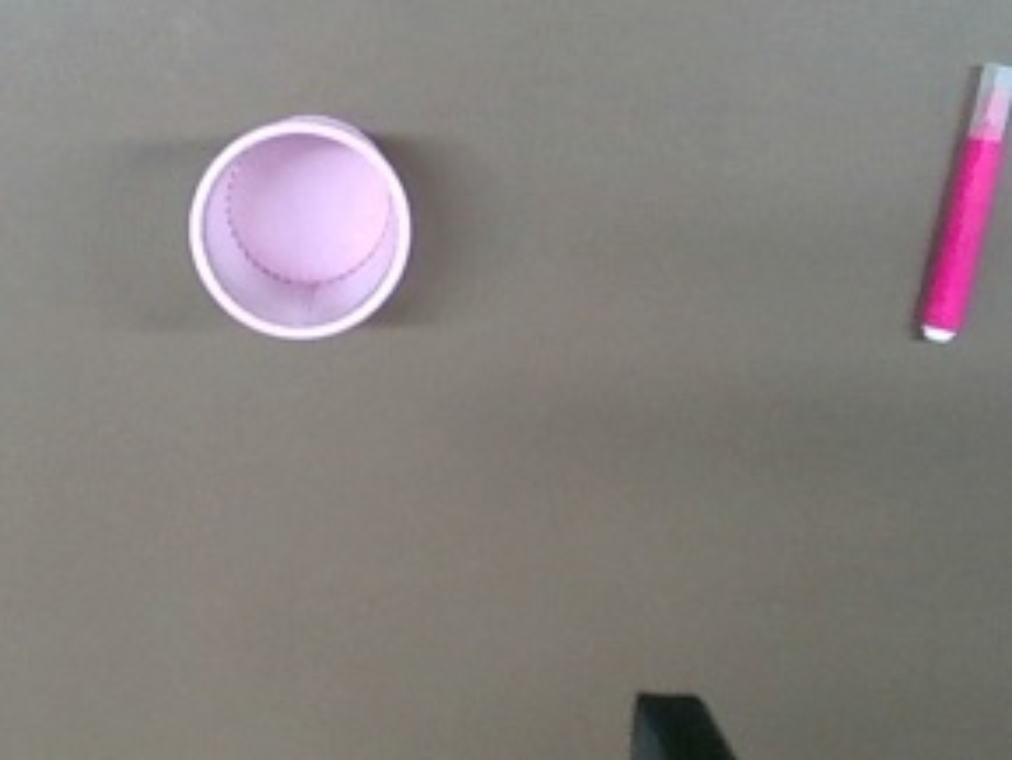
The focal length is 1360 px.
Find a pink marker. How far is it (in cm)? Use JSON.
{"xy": [996, 78], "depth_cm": 63.2}
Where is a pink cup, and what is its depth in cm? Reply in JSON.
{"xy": [295, 208], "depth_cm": 64.5}
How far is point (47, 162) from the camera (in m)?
0.66
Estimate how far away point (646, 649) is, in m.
0.69
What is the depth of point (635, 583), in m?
0.68
